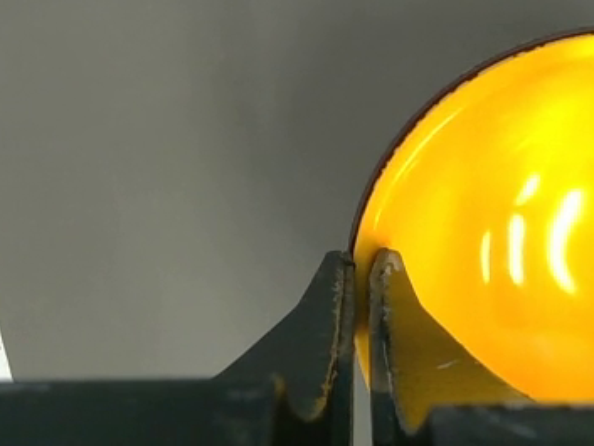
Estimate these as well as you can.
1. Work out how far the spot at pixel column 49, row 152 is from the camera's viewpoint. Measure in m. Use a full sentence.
The estimated depth of the spot at pixel column 49, row 152 from the camera is 0.235 meters.
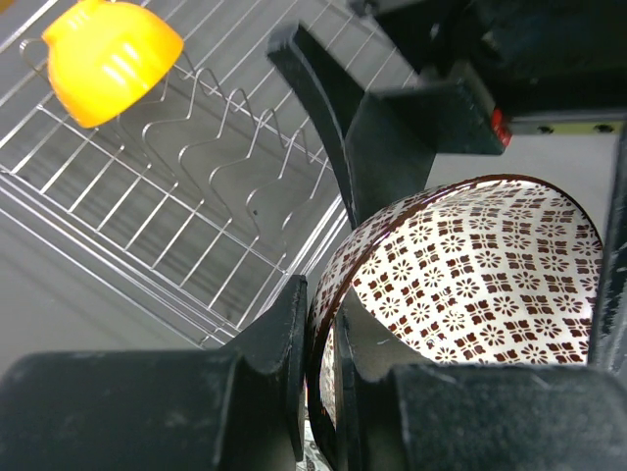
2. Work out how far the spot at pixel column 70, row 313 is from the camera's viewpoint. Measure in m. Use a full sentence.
The estimated depth of the spot at pixel column 70, row 313 from the camera is 0.336 meters.
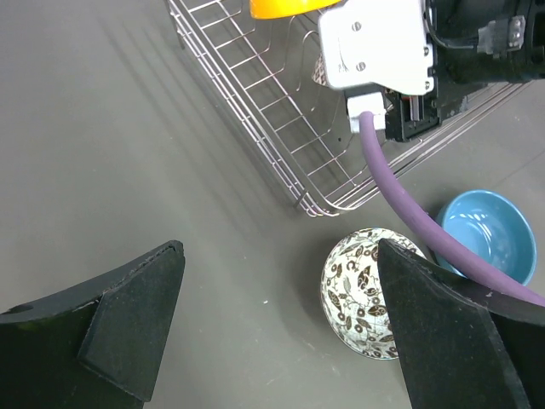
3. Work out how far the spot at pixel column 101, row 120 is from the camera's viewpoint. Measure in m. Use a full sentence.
The estimated depth of the spot at pixel column 101, row 120 from the camera is 0.352 meters.
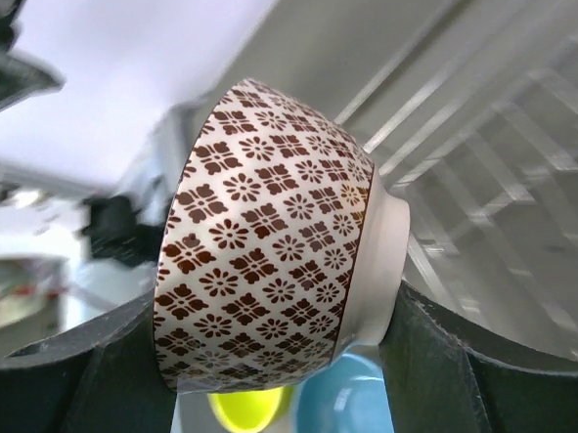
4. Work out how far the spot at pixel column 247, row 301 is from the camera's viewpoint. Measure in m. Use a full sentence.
The estimated depth of the spot at pixel column 247, row 301 from the camera is 0.098 meters.
